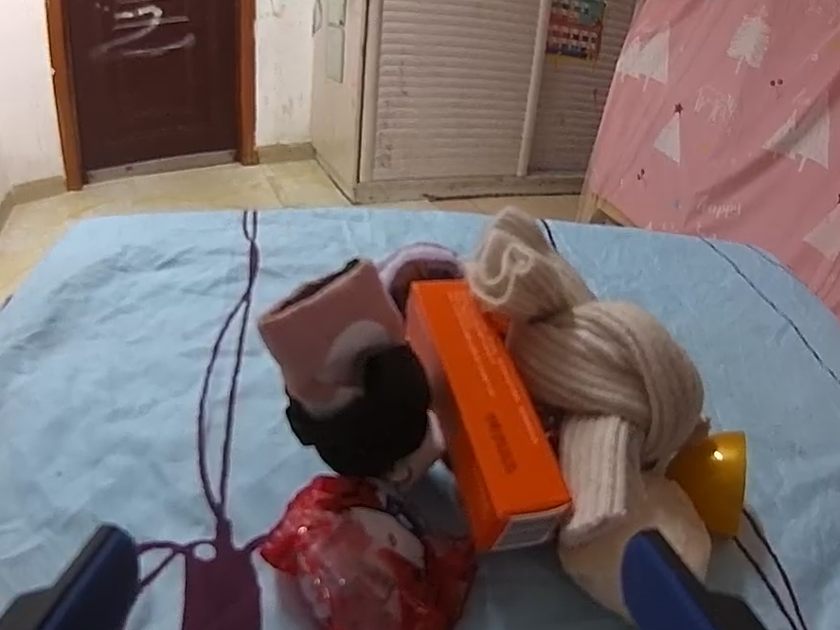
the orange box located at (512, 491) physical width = 28 mm
